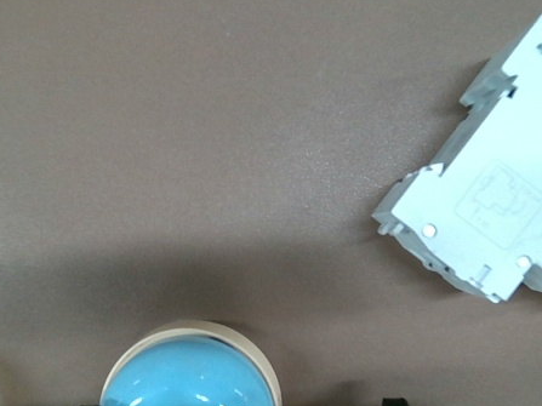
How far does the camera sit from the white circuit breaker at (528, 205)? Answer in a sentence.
The white circuit breaker at (528, 205) lies at roughly 13.3 cm from the camera.

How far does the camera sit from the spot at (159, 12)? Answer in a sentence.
The spot at (159, 12) lies at roughly 17.4 cm from the camera.

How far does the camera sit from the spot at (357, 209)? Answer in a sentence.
The spot at (357, 209) lies at roughly 16.8 cm from the camera.

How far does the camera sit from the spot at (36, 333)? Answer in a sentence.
The spot at (36, 333) lies at roughly 17.0 cm from the camera.

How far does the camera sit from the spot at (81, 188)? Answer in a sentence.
The spot at (81, 188) lies at roughly 17.2 cm from the camera.

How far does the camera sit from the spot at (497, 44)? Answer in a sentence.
The spot at (497, 44) lies at roughly 16.9 cm from the camera.

